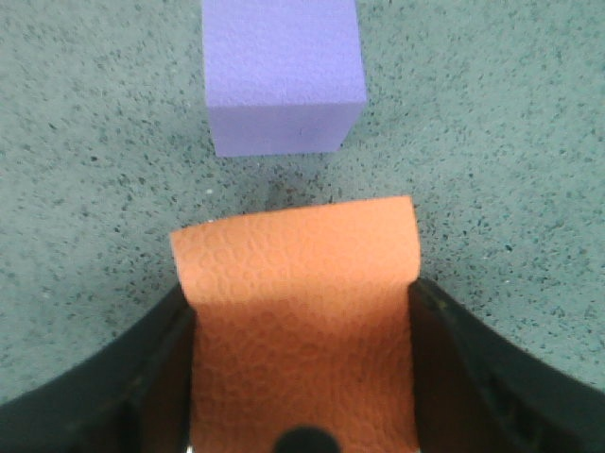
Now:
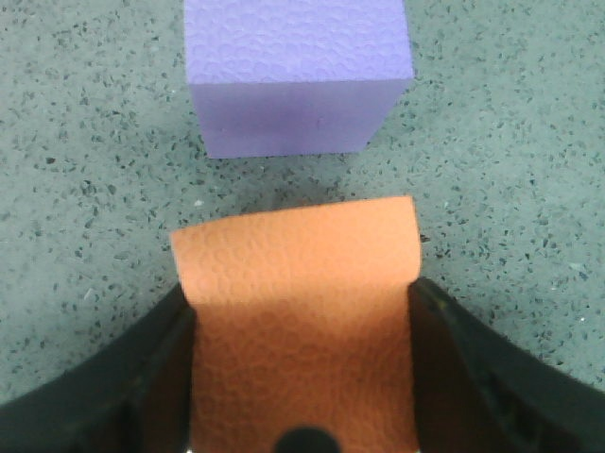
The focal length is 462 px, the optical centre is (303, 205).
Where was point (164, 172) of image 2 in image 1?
[182, 167]
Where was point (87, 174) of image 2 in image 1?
[122, 169]
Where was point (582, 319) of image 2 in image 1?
[506, 282]
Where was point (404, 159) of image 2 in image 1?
[369, 158]
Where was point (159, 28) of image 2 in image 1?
[177, 55]
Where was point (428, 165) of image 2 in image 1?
[389, 162]
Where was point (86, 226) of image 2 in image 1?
[122, 208]
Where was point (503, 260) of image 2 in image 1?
[445, 236]
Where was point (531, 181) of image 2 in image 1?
[470, 175]
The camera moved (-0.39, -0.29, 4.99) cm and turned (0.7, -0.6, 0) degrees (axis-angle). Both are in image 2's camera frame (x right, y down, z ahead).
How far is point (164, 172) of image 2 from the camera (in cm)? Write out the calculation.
In image 1: (182, 167)
Lens distortion: small
With the camera's turn undone = (182, 167) rotated by (-0.7, 0.6, 0) degrees = (187, 173)
Parallax in x = 187 − 164 = 23 px
Pixels from centre = 187 − 303 = -116 px
Depth = (focal length × move right − pixels from centre × move ahead) ÷ parallax = (462 × (-0.39) − (-116) × 4.99) ÷ 23 = (-180.18 − (-578.84)) ÷ 23 = 398.66 ÷ 23 = 17.3 cm
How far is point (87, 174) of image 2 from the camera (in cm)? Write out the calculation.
In image 1: (122, 169)
Lens distortion: small
With the camera's turn undone = (122, 169) rotated by (-0.7, 0.6, 0) degrees = (128, 175)
Parallax in x = 128 − 87 = 41 px
Pixels from centre = 128 − 303 = -175 px
Depth = (focal length × move right − pixels from centre × move ahead) ÷ parallax = (462 × (-0.39) − (-175) × 4.99) ÷ 41 = (-180.18 − (-873.25)) ÷ 41 = 693.07 ÷ 41 = 16.9 cm
